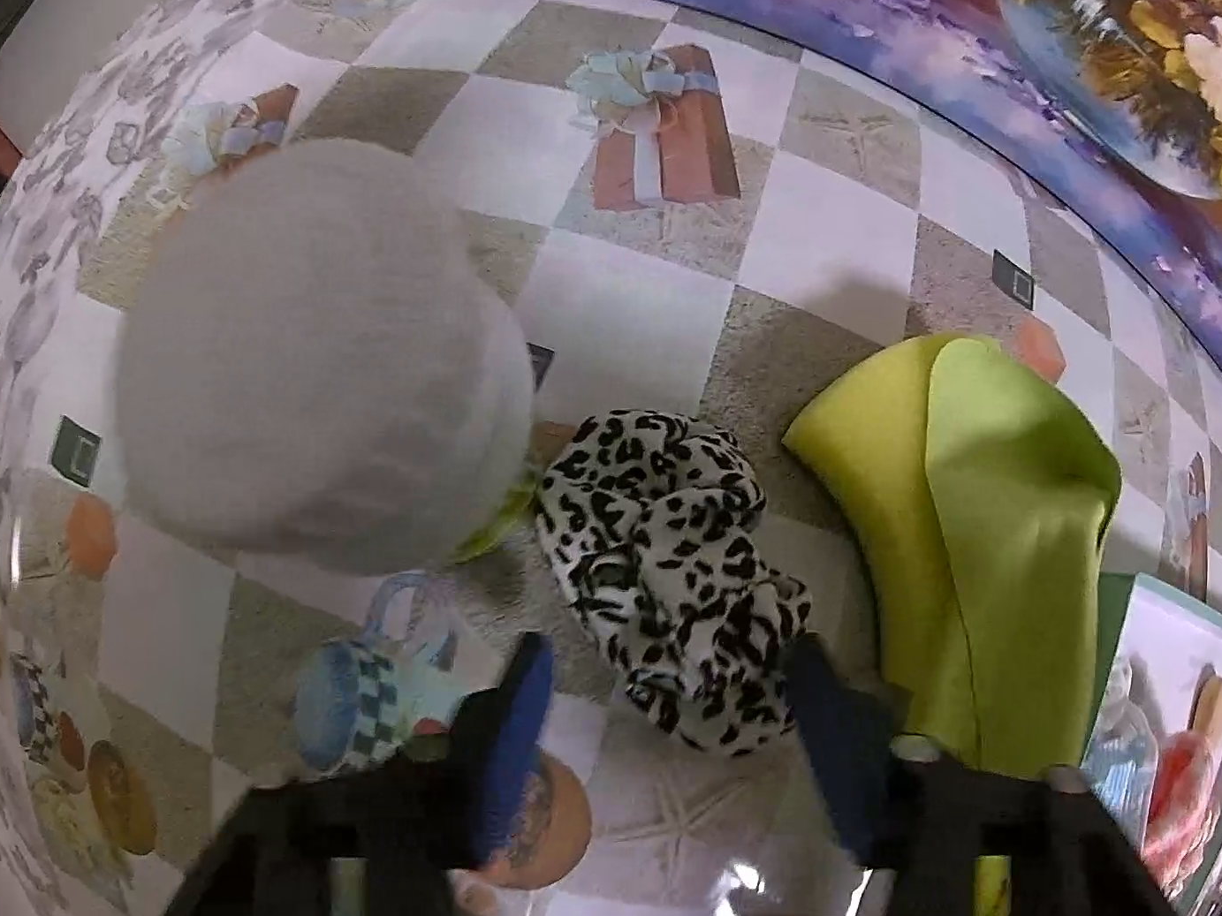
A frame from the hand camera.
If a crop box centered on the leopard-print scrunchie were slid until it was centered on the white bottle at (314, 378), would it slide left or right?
left
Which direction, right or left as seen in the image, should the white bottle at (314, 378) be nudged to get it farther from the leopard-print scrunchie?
left
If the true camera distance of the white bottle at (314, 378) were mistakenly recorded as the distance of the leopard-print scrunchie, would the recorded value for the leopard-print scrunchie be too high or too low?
too low
